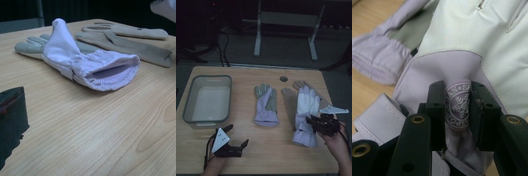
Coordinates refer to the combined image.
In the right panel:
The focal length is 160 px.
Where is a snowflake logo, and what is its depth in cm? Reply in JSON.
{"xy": [458, 106], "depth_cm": 9.5}
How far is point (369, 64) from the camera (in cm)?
23.5
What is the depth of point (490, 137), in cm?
7.7
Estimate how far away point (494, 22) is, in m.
0.096
